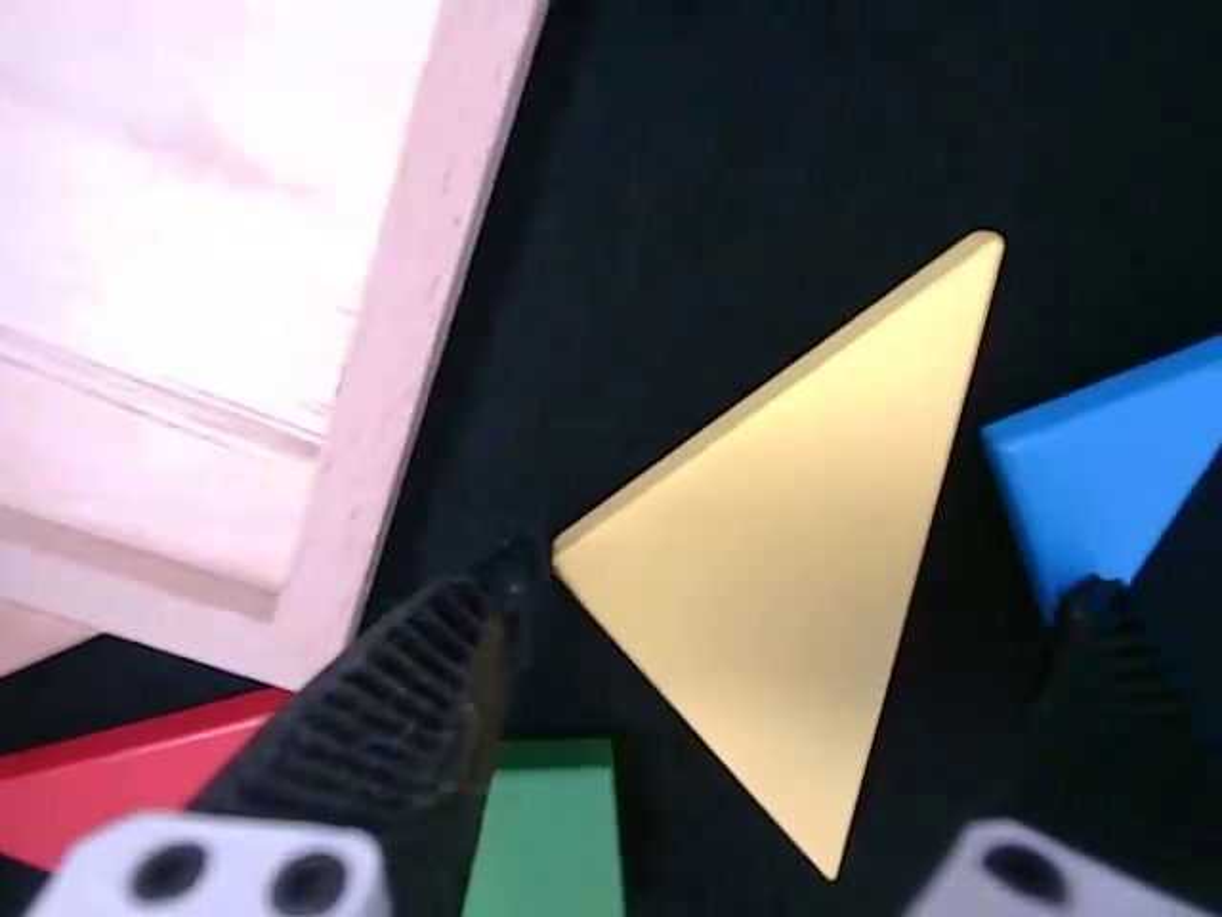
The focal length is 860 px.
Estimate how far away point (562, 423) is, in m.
0.118
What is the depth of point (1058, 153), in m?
0.105
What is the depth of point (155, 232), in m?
0.109
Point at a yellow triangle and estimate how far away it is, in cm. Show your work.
Location: (764, 554)
Opposite edges: (632, 481), (922, 558)
Size in pixels = sqrt((922 - 632)^2 + (558 - 481)^2) = 300 px
True size ≈ 4.1 cm
Depth = focal length * true size / size in pixels = 860 * 4.1 / 300 = 11.8 cm
